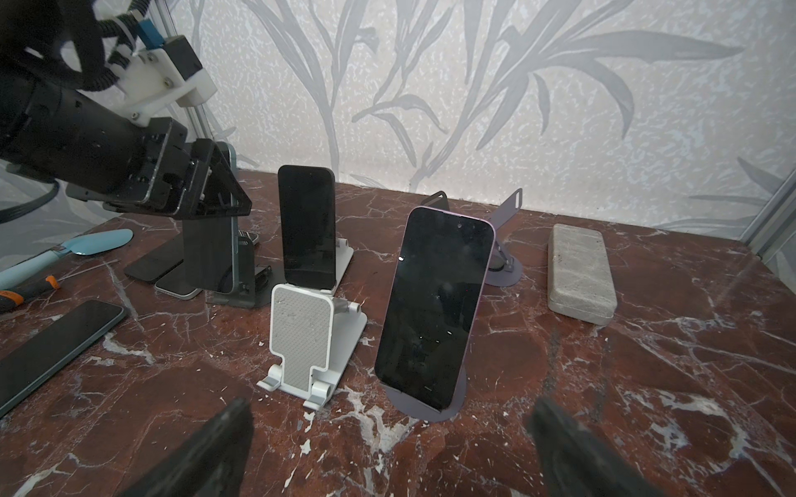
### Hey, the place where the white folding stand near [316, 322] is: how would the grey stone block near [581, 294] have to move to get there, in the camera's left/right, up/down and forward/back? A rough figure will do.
left: 292 mm, then down: 12 mm, then back: 78 mm

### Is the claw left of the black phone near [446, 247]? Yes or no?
yes

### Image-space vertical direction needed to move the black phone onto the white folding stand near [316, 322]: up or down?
down

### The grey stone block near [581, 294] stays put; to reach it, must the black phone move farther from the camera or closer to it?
farther

